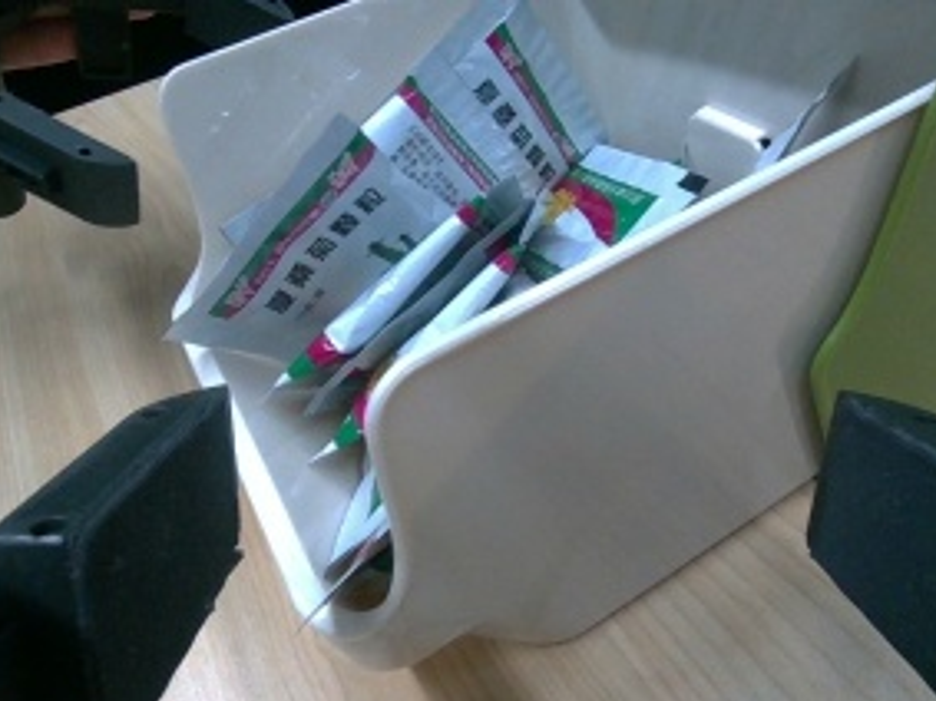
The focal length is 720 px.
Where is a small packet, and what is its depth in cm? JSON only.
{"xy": [348, 216], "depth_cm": 18.6}
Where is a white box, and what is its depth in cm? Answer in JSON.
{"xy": [596, 431], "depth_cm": 12.2}
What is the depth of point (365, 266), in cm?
19.6
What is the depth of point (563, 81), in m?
0.22
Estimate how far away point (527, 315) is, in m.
0.10
